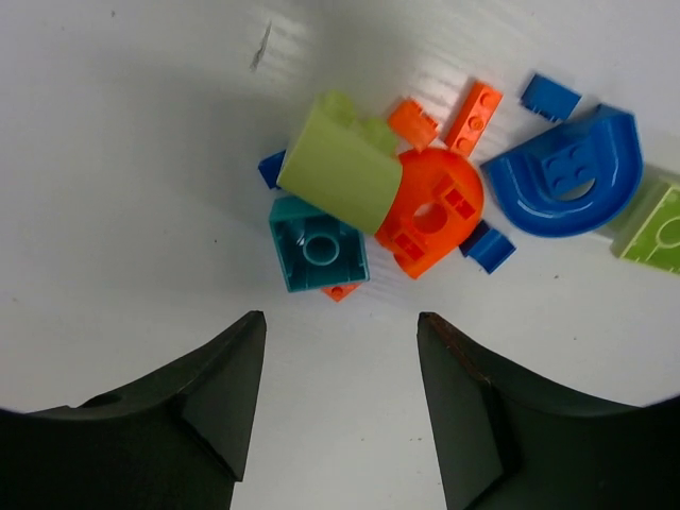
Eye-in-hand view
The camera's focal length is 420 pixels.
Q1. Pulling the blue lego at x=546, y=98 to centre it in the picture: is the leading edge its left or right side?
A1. Left

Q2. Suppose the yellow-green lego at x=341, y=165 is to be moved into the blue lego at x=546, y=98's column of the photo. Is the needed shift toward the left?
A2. No

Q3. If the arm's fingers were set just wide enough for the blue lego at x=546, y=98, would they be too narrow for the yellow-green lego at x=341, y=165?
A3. Yes

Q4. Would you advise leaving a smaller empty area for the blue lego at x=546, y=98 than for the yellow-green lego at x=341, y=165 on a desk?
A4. Yes

